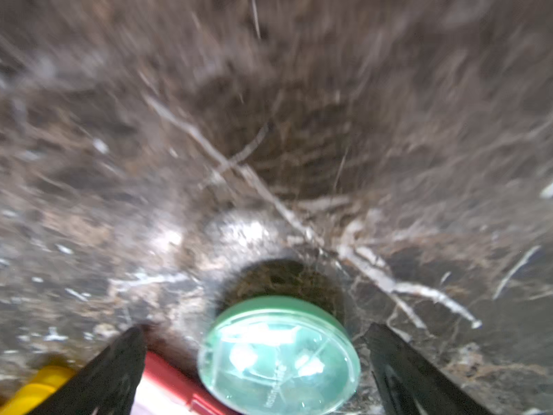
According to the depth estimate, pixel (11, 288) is 11.5 cm from the camera.
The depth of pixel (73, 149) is 8.5 cm.
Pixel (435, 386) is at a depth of 6.8 cm.
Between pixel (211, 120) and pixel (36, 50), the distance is 6.3 cm.
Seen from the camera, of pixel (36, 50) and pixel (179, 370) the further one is pixel (179, 370).
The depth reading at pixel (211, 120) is 8.2 cm.
